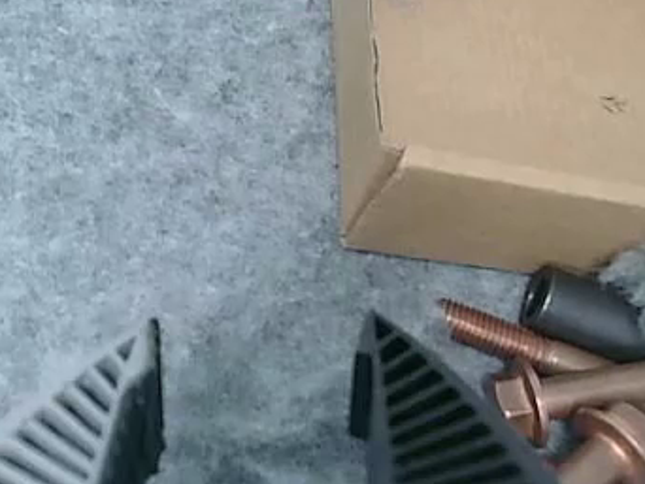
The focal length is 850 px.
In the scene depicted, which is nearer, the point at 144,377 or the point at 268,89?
the point at 144,377

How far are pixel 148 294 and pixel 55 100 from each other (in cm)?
6.3

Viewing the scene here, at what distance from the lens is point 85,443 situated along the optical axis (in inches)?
3.90

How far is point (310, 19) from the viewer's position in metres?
0.260

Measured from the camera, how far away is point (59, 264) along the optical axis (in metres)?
0.191

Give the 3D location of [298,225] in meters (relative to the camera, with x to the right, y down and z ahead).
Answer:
(-0.006, -0.004, 0.215)

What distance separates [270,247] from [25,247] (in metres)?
0.058

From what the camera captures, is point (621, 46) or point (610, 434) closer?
point (610, 434)

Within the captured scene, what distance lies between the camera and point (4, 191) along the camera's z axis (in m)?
0.199

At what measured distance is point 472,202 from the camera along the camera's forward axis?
19.3 cm

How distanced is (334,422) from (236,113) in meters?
0.090

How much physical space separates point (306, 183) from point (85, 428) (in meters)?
0.130

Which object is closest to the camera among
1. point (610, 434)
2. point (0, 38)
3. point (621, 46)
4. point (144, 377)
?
point (144, 377)

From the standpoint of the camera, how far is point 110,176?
0.686ft

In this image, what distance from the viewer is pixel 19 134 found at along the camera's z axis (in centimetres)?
20.9

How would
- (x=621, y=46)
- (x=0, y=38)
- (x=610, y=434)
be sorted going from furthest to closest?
(x=621, y=46)
(x=0, y=38)
(x=610, y=434)

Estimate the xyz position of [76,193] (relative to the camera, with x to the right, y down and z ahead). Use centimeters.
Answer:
(-6.0, -1.2, 20.4)

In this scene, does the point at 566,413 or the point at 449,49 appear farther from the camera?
the point at 449,49

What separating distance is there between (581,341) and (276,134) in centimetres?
9.4

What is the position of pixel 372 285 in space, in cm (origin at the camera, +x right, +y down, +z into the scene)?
(1.2, 1.1, 21.0)

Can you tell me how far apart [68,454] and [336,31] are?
0.182 meters

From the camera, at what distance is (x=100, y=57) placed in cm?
23.1

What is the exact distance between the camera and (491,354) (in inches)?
8.14
